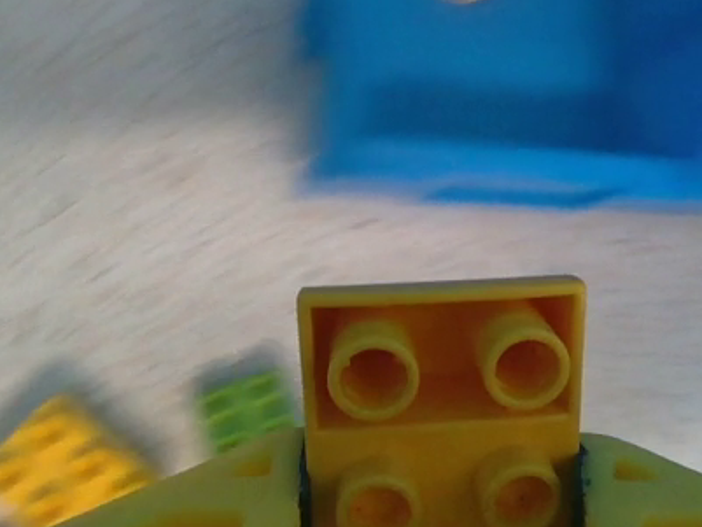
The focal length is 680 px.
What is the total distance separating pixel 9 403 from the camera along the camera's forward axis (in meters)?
0.243

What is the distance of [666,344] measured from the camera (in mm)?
294

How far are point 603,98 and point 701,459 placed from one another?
167 millimetres

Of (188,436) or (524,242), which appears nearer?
(188,436)

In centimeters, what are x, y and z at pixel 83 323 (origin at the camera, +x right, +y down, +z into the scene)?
(-9.2, 2.0, 25.0)

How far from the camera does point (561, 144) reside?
0.290m

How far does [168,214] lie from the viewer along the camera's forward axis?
10.18 inches

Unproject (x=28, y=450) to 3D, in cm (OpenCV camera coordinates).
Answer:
(-9.8, 5.7, 22.5)

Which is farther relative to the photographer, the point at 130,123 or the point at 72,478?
the point at 130,123

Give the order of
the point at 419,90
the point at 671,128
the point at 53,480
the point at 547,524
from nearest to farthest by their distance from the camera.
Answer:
1. the point at 547,524
2. the point at 53,480
3. the point at 671,128
4. the point at 419,90

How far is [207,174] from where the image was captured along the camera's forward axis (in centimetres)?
26.3

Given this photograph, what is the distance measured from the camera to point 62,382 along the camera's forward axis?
0.808 ft

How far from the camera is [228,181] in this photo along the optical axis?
26.4 cm

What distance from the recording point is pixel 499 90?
0.287 metres

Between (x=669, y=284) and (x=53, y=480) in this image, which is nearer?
(x=53, y=480)

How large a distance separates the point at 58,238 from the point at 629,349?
23.2 centimetres

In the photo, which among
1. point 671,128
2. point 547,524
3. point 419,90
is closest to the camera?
point 547,524

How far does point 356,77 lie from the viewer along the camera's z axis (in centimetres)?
18.5

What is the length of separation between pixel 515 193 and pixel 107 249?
149 millimetres

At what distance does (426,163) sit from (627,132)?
11.0 centimetres

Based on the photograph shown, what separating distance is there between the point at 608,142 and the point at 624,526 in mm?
253

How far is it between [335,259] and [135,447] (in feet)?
0.314

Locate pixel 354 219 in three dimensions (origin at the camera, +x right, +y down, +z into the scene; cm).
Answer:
(0.2, -1.8, 27.2)
